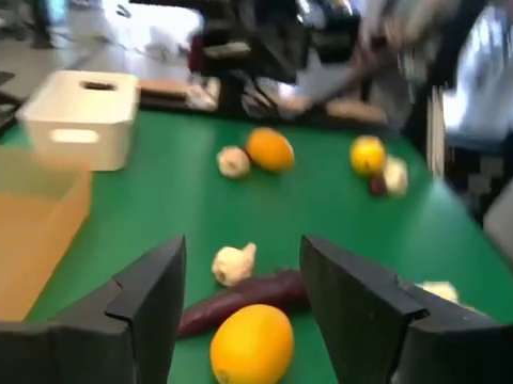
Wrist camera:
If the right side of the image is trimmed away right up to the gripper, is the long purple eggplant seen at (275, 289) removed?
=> yes
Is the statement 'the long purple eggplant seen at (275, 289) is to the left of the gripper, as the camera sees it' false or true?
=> false
